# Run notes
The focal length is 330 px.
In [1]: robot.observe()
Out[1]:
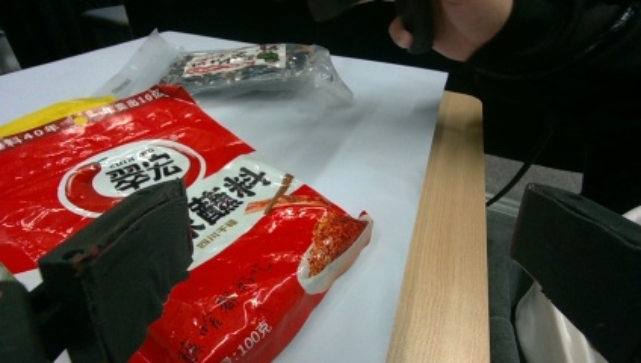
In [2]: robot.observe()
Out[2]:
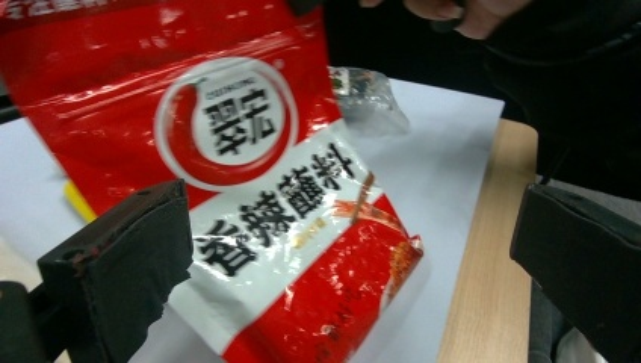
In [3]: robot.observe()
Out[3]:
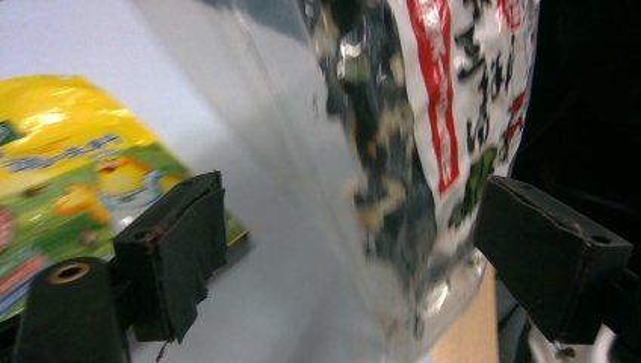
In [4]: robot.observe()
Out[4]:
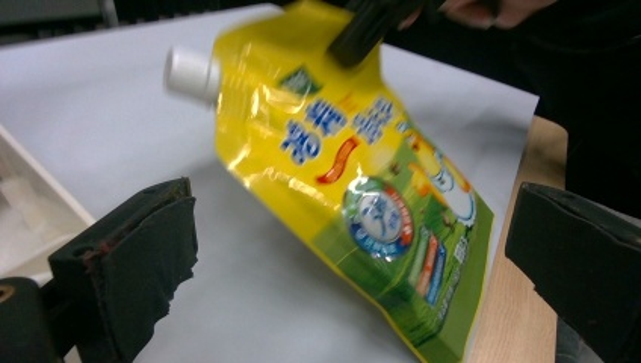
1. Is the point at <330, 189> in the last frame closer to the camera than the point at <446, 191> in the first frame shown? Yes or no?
yes
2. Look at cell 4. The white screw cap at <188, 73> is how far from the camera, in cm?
16.4 centimetres
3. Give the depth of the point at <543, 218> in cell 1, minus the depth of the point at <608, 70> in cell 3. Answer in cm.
-20.7 centimetres
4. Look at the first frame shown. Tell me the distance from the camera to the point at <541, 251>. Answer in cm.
8.0 centimetres
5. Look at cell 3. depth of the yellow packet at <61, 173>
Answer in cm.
17.7 centimetres
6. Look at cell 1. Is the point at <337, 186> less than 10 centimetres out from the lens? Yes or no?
no
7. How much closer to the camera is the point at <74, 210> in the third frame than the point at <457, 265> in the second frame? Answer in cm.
7.1 centimetres
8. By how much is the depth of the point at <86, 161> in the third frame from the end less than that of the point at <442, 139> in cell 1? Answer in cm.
20.9 centimetres
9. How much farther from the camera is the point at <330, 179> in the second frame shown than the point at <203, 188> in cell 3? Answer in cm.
11.8 centimetres
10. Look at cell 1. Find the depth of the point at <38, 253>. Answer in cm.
16.0 centimetres
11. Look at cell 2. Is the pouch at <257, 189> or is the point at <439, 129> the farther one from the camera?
the point at <439, 129>
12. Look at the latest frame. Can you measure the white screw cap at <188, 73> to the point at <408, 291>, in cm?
15.1 centimetres
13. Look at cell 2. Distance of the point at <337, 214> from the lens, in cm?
19.7 centimetres
